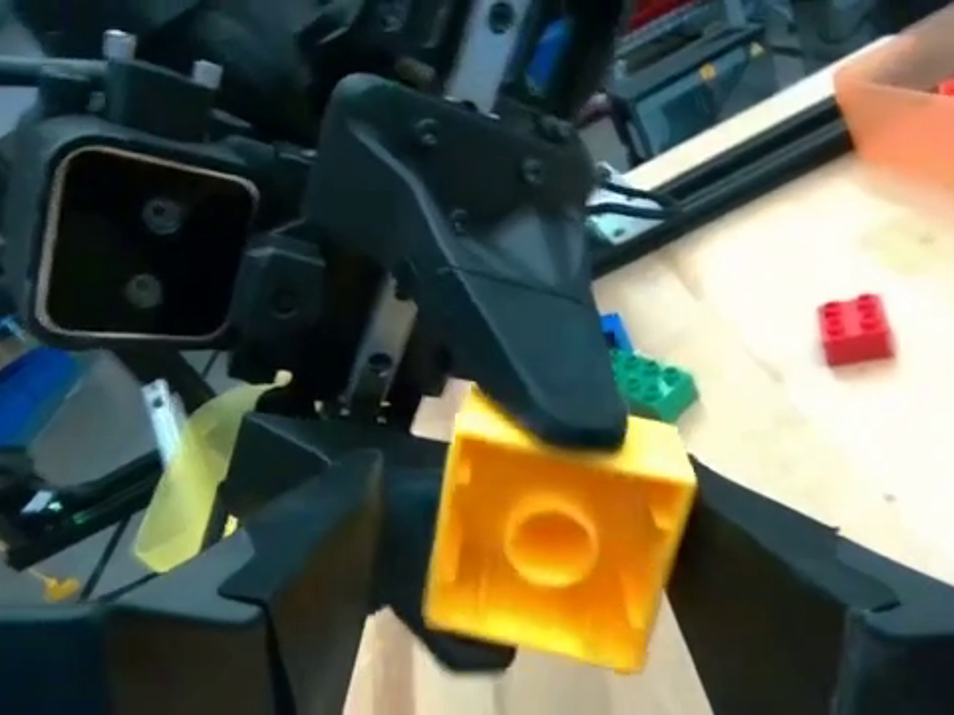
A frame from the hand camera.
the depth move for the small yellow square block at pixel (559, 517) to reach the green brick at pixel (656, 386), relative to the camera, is farther
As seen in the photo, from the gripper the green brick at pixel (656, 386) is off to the right.
